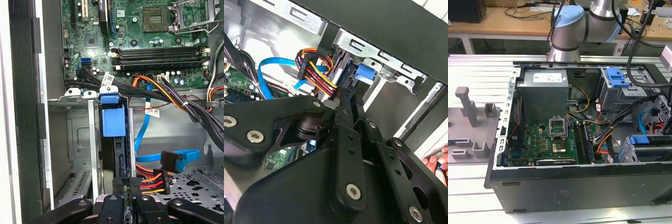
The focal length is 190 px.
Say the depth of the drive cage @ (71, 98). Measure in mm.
186 mm
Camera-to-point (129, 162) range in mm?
187 mm
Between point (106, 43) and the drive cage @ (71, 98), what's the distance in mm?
170 mm
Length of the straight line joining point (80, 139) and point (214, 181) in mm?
230 mm
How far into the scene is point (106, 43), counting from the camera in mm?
317 mm
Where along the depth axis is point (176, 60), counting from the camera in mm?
306 mm
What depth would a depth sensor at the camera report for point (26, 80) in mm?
160 mm
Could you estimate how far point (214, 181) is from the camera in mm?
287 mm
